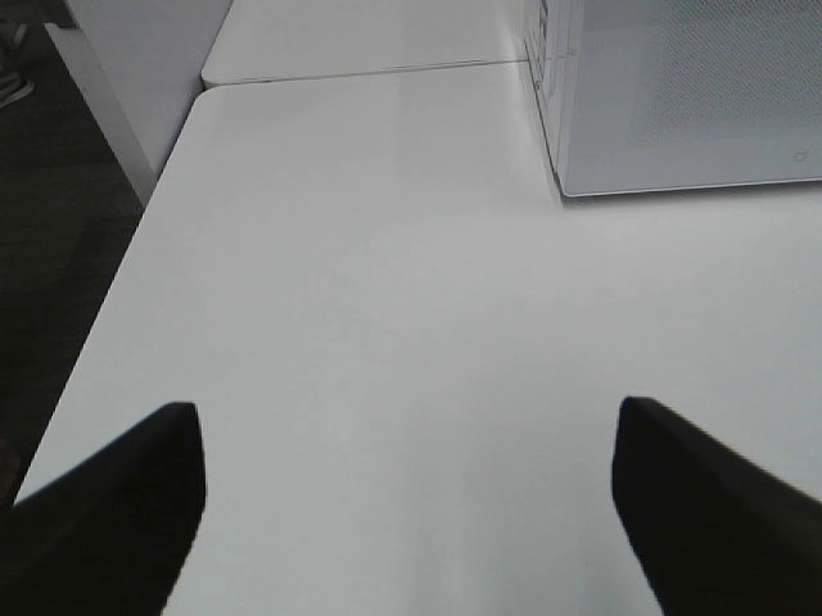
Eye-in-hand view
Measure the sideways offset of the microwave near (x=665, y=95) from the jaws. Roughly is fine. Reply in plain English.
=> Seen from the wrist camera, the microwave near (x=665, y=95) is offset from the fingertips by 18 centimeters right.
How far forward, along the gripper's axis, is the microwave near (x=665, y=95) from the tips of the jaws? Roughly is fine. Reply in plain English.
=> Along where the gripper points, the separation between its tips and the microwave near (x=665, y=95) is 34 centimeters.
